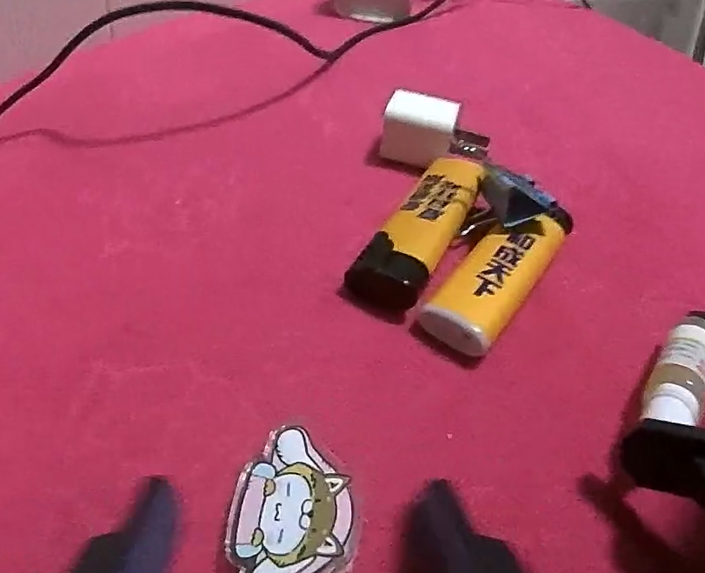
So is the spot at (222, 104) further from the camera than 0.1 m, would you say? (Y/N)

Y

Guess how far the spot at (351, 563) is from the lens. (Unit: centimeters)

10.7

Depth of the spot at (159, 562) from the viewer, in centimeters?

9.5

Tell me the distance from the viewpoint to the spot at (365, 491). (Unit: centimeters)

12.2

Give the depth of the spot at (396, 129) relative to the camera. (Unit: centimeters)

21.0

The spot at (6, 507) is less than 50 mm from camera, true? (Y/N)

N

